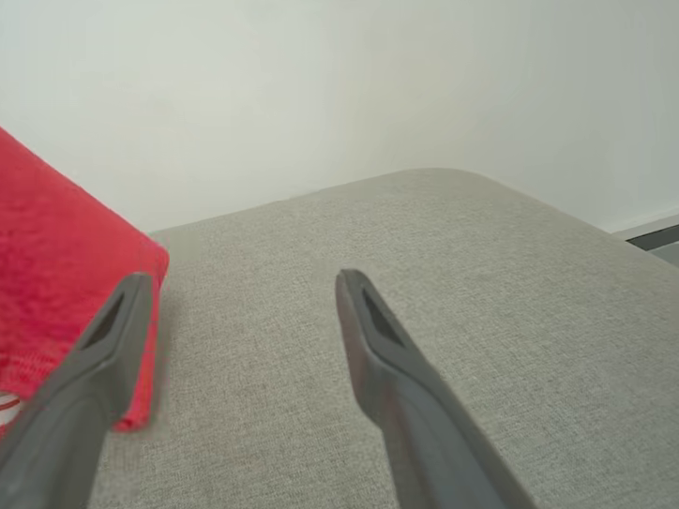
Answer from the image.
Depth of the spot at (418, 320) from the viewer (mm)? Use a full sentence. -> The depth of the spot at (418, 320) is 291 mm.
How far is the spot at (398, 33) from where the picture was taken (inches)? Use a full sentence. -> Looking through the camera, the spot at (398, 33) is about 25.0 in away.
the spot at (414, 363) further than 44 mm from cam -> yes
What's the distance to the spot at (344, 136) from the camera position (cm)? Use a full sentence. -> From the viewpoint of this photo, the spot at (344, 136) is 66.7 cm away.
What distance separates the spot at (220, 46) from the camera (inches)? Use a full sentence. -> The camera sees the spot at (220, 46) at a depth of 22.2 in.
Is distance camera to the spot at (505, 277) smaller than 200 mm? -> no
